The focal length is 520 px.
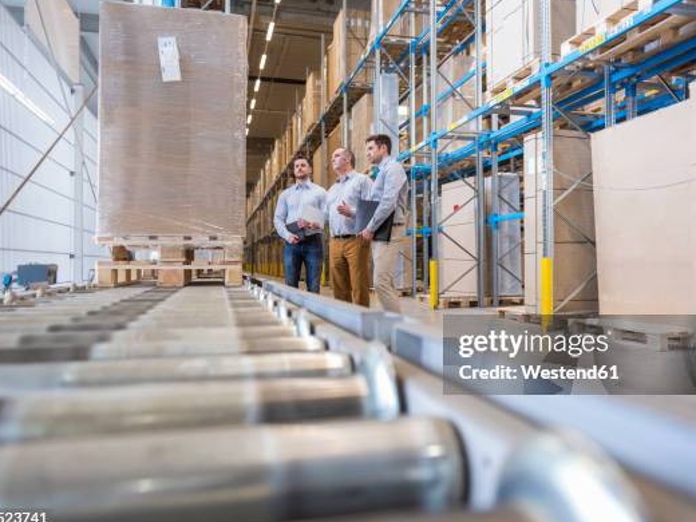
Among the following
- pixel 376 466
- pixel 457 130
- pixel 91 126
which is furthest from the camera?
pixel 91 126

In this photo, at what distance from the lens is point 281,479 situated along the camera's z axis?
51cm

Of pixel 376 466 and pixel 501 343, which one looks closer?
pixel 376 466

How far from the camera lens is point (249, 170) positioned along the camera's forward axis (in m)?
28.6

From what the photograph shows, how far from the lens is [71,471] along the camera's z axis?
50 centimetres

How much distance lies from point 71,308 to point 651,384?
3.02 meters

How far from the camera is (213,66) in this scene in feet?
12.4

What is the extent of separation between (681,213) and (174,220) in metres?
3.44

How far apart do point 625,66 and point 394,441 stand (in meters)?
4.74

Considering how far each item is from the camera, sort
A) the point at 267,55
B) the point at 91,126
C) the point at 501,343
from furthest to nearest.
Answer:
the point at 267,55 > the point at 91,126 > the point at 501,343

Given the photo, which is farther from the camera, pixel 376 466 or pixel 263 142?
pixel 263 142

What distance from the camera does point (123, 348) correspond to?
1.08 metres

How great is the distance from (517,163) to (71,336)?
910cm

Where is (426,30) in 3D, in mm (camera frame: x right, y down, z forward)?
(1136, -3339, 7547)

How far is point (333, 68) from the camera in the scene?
31.2 feet

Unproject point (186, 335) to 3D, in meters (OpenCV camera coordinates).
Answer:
(-0.39, 0.18, 1.27)

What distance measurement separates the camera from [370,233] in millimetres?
4275

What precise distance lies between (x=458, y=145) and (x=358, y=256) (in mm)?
4100

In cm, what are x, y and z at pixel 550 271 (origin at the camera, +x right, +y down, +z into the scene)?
(171, 8, 435)

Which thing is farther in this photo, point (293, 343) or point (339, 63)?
point (339, 63)

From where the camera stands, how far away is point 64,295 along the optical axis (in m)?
2.77

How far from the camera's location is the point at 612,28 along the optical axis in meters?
3.67

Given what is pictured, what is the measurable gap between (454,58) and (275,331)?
692 centimetres
